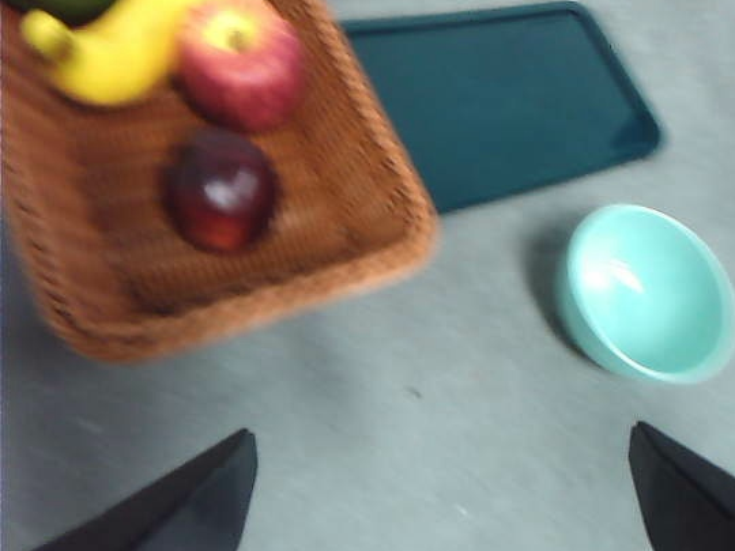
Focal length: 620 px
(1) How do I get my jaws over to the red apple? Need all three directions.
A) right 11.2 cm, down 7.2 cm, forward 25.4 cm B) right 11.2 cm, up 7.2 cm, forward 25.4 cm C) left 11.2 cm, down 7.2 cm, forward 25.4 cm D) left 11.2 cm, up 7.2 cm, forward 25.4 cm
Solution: D) left 11.2 cm, up 7.2 cm, forward 25.4 cm
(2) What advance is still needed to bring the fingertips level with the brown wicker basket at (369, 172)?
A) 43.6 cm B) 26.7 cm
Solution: B) 26.7 cm
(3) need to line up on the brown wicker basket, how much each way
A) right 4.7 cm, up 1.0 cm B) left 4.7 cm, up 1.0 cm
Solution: B) left 4.7 cm, up 1.0 cm
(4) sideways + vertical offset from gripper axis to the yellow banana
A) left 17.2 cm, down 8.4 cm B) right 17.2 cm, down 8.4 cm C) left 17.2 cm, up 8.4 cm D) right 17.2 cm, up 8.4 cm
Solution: C) left 17.2 cm, up 8.4 cm
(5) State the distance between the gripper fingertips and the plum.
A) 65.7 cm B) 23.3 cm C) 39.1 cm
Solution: B) 23.3 cm
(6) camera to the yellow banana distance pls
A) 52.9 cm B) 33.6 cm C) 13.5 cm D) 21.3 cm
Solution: B) 33.6 cm
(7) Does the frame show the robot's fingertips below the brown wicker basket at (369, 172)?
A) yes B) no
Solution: A) yes
